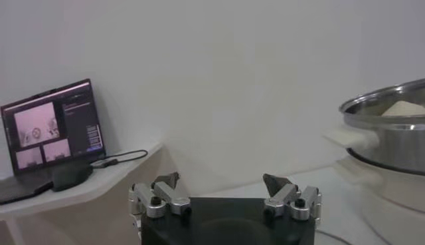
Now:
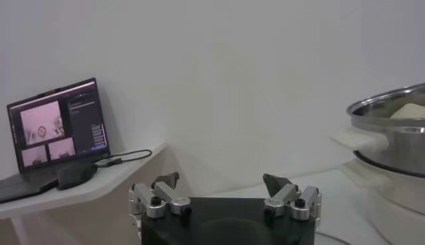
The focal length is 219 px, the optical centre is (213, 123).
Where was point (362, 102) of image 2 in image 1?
[355, 100]
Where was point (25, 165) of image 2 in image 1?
[20, 167]
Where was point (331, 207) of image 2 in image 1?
[325, 204]
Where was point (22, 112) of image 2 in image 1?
[16, 114]
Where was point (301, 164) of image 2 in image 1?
[296, 162]
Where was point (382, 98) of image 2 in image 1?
[374, 96]
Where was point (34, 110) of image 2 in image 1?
[29, 112]
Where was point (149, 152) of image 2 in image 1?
[145, 153]
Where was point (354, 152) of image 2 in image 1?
[347, 149]
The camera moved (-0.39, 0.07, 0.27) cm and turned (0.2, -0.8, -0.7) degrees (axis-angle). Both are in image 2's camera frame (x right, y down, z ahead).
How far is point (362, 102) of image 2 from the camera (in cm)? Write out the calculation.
Same point in image 1: (355, 100)
Lens distortion: small
Without the rotation = (355, 100) rotated by (-0.2, 0.8, 0.7) degrees = (360, 102)
Disparity in x = 360 − 362 = -2 px, too small to triangulate
Depth by eye ≈ 41.5 cm
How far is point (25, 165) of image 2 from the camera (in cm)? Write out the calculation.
Same point in image 1: (20, 167)
Lens distortion: small
Without the rotation = (20, 167) rotated by (-0.2, 0.8, 0.7) degrees = (25, 165)
Disparity in x = 25 − 25 = 0 px, too small to triangulate
Depth by eye ≈ 75.1 cm
